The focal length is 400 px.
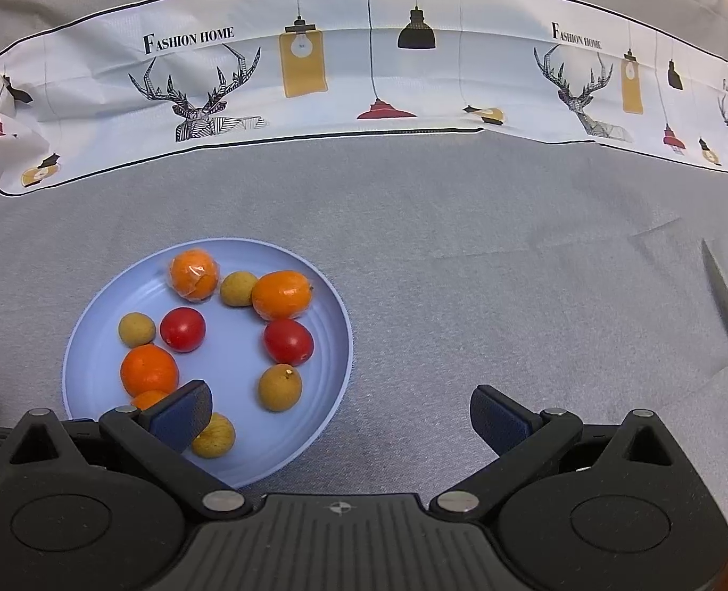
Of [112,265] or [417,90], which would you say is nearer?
[112,265]

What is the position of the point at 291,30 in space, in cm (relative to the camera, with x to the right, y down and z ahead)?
(-9.4, -36.4, 45.0)

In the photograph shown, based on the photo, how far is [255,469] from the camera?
198 mm

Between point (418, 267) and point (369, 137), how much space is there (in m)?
0.209

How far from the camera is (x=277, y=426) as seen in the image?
22.2 centimetres

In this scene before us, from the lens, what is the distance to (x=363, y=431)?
227 mm

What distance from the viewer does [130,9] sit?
1.176ft

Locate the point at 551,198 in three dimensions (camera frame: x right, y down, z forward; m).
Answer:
(0.209, -0.107, 0.399)

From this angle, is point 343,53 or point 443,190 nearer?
point 443,190

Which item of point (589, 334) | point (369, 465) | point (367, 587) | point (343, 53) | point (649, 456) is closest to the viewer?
point (367, 587)

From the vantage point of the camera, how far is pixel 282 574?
41mm

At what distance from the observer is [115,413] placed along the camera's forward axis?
82 mm

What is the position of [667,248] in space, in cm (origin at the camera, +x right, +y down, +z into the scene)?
(35.6, -5.4, 36.2)

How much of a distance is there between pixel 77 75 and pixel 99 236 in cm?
29.7

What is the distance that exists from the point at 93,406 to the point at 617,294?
0.430m

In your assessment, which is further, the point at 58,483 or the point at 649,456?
the point at 649,456

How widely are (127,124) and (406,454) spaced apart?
1.774ft

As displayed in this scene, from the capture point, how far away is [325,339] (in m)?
0.257

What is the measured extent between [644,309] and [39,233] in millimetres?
614

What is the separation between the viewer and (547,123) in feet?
1.703

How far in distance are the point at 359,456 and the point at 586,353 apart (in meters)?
0.190

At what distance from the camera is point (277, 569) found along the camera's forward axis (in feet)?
0.138

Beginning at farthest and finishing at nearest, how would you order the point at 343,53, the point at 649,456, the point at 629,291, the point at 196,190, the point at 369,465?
the point at 343,53, the point at 196,190, the point at 629,291, the point at 369,465, the point at 649,456
